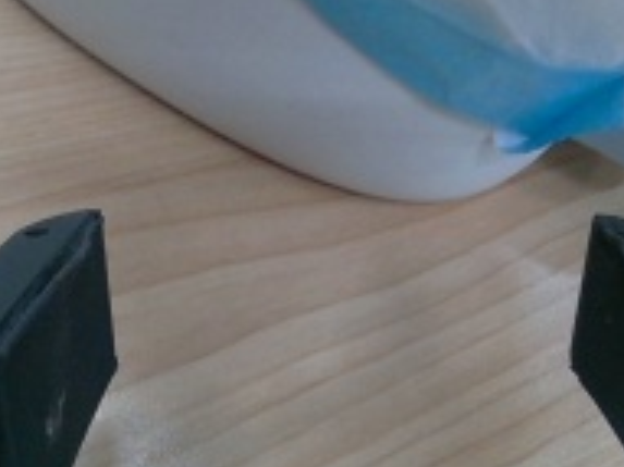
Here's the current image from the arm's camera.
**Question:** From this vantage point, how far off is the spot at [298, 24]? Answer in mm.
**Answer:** About 135 mm.

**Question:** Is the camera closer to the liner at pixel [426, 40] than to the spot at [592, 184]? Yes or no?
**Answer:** Yes.

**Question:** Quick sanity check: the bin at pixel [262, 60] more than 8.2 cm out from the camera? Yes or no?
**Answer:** Yes.

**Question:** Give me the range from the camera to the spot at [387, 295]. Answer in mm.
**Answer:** About 157 mm.

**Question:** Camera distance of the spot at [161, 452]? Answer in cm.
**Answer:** About 12.4 cm.

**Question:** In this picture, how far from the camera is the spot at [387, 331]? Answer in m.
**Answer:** About 0.152 m.

